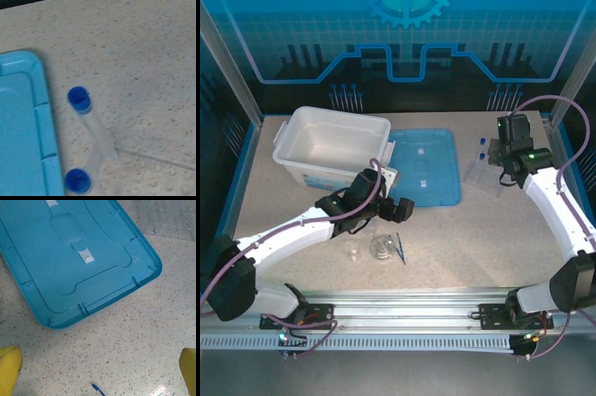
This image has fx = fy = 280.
### what's the gap in depth from the spot at pixel (84, 101) to the spot at pixel (176, 164)
Tell me briefly.
That's about 12.3 centimeters.

### How far do you reckon the spot at pixel (176, 164) is from the spot at pixel (129, 106)? Tell me briefly.
Straight line: 10.0 centimeters.

### Which object lies further away from the lens, the spot at pixel (82, 7) or the spot at pixel (93, 100)? Tell me briefly.
It would be the spot at pixel (82, 7).

